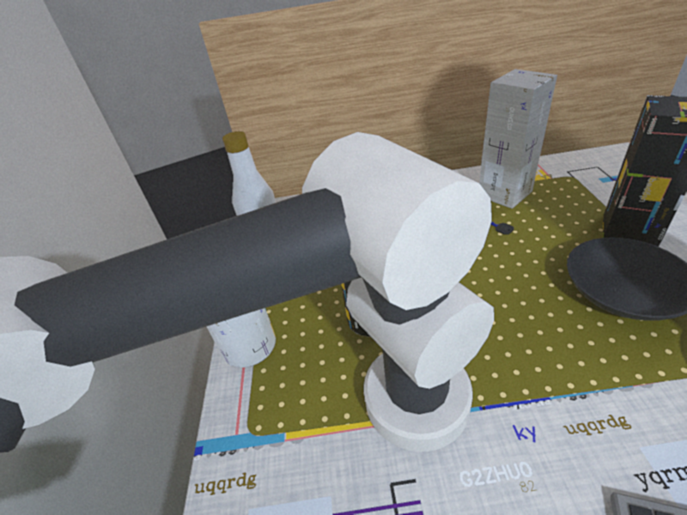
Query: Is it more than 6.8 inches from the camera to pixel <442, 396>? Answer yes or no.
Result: yes
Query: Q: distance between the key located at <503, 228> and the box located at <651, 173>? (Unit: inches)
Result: 8.1 inches
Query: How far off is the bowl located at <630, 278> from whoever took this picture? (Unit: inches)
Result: 21.8 inches
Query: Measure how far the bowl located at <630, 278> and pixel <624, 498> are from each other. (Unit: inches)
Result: 12.2 inches
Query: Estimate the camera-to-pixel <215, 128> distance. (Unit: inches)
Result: 103.3 inches
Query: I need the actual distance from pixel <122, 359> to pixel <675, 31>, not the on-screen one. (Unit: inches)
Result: 51.4 inches
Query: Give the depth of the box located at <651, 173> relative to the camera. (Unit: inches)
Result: 21.1 inches
